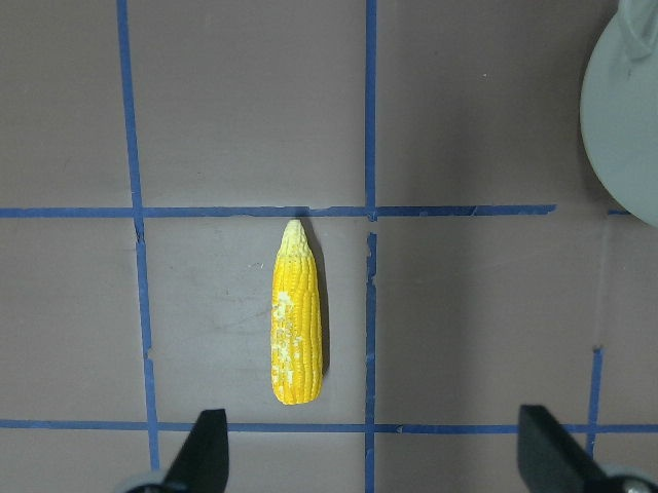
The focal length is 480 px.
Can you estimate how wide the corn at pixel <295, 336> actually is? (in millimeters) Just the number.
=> 46
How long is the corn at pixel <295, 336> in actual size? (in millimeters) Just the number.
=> 180
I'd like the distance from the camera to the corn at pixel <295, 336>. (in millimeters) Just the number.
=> 456
